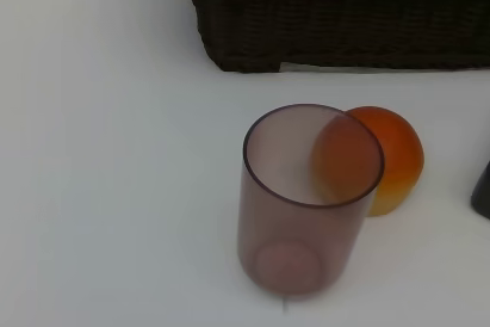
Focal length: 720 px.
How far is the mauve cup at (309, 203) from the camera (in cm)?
40.4
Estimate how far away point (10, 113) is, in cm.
51.7
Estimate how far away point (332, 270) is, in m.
0.400
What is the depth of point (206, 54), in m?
0.549
